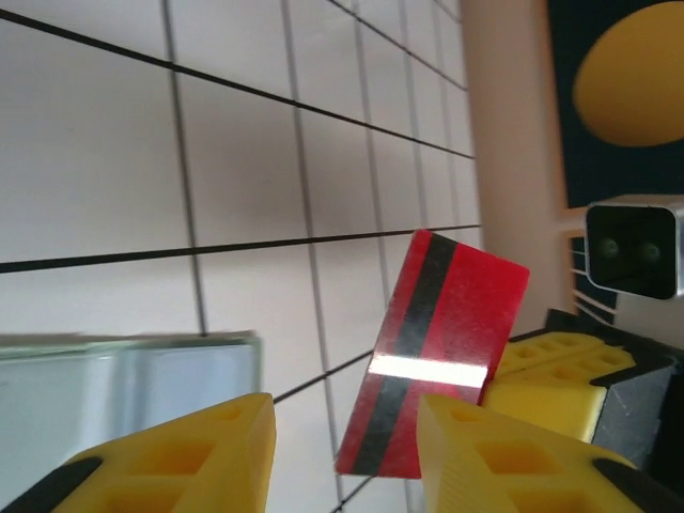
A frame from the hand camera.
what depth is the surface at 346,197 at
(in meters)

Approximately 0.350 meters.

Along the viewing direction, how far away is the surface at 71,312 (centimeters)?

About 17.8 centimeters.

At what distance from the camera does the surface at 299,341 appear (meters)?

Maybe 0.291 meters.

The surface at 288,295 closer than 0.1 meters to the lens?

no

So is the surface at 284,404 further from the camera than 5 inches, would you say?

yes

